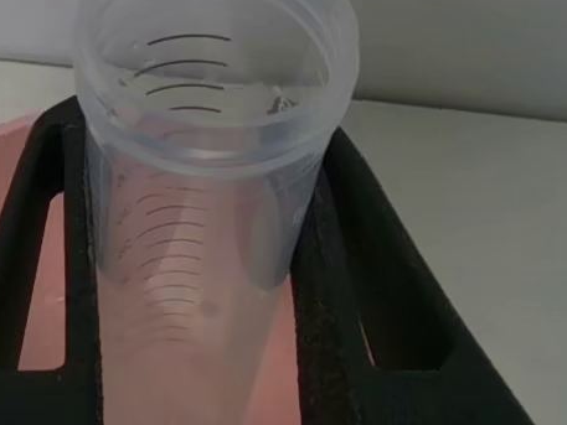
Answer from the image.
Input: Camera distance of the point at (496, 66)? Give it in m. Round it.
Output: 0.33
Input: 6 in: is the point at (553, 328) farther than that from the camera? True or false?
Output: True.
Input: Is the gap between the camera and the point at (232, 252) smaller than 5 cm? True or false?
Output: False.
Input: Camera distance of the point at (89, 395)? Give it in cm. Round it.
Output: 8
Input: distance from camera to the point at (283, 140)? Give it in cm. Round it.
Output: 10
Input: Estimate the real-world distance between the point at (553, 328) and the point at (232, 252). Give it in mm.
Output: 235
